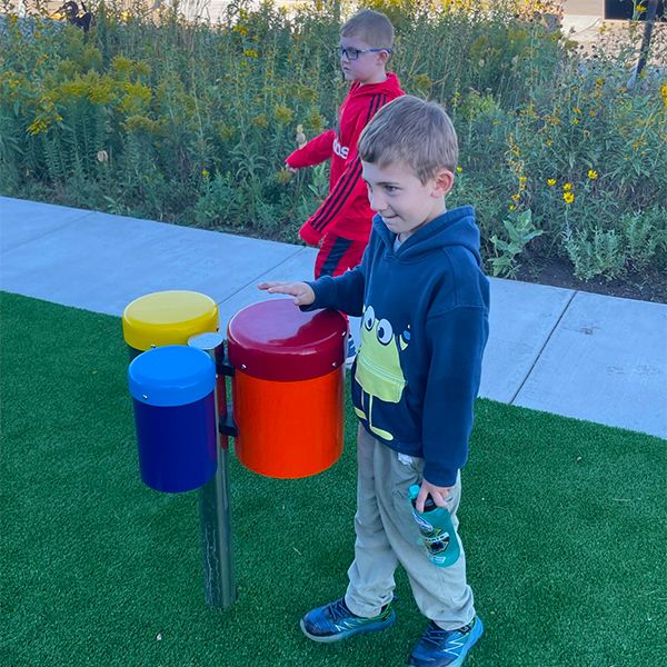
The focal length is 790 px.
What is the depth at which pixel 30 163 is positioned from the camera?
6.68 m

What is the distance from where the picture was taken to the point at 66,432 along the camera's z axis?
11.4 feet

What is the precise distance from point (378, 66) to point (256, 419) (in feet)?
6.45

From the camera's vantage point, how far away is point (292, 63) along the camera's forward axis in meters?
7.56

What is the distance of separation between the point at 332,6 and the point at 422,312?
24.6 feet

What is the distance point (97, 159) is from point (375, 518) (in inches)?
201

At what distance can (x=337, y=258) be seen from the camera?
148 inches

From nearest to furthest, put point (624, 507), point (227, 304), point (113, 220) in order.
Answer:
1. point (624, 507)
2. point (227, 304)
3. point (113, 220)

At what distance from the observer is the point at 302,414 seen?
214cm

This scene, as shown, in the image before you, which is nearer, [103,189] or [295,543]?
[295,543]

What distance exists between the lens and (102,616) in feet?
8.41

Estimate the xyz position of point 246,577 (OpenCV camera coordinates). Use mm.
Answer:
(-302, 844, 2742)

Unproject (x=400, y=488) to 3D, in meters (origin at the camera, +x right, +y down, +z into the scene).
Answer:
(0.18, 0.42, 2.13)

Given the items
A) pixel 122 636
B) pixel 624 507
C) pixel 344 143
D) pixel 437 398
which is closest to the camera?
pixel 437 398

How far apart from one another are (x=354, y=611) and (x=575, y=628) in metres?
0.72

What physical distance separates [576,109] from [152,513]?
4059 mm

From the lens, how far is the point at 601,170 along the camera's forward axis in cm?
546

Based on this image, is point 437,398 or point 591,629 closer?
point 437,398

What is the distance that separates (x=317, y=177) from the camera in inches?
228

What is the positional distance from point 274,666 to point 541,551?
1051mm

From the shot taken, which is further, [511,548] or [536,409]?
[536,409]

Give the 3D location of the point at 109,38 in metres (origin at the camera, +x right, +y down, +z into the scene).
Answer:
(-2.43, -3.20, 8.60)

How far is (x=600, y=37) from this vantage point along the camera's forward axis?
23.0 feet
